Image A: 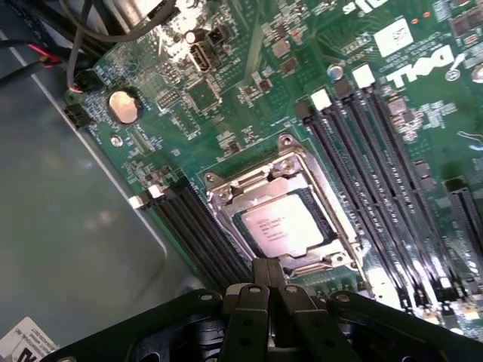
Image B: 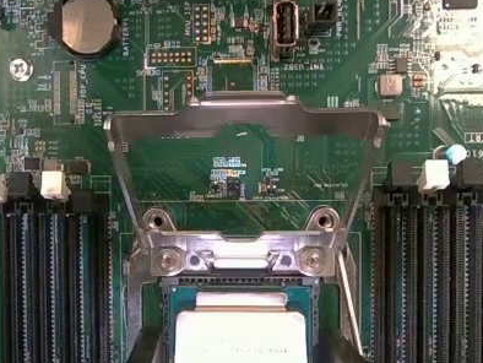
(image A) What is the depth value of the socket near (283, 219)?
18.3 centimeters
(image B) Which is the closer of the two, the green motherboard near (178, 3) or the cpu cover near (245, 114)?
the cpu cover
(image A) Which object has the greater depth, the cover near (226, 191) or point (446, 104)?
the cover near (226, 191)
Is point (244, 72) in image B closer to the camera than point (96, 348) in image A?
no
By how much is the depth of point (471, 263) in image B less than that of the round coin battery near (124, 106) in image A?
2.4 centimeters
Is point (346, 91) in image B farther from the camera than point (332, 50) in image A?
yes
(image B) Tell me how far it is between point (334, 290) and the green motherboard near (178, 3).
10.8 centimeters
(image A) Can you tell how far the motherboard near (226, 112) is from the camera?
17.0 centimeters
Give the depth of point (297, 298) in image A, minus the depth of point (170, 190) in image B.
-5.6 centimeters
